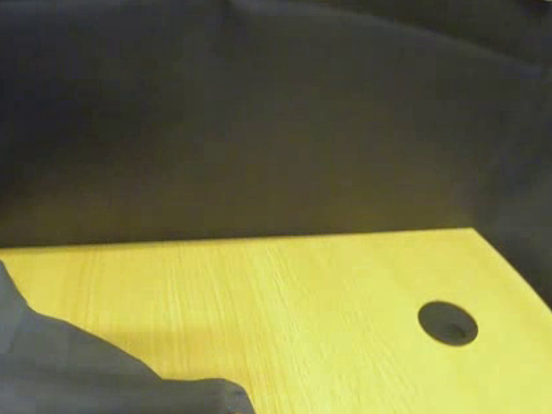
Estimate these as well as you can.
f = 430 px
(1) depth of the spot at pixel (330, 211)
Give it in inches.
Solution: 14.8 inches.
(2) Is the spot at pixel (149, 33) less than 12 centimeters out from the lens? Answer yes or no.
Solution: No.
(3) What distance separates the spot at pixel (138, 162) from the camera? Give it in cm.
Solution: 28.0 centimeters.
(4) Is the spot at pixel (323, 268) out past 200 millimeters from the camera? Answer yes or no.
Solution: Yes.
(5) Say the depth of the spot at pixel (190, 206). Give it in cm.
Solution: 32.5 centimeters.
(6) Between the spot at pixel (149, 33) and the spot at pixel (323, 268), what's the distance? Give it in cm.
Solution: 24.1 centimeters.
